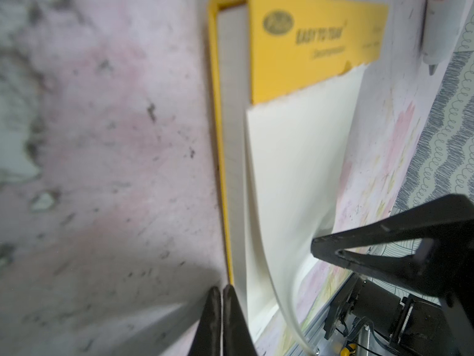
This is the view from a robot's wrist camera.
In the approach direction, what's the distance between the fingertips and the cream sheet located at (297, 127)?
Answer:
0.5in
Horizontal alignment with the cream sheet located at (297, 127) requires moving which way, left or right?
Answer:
Right
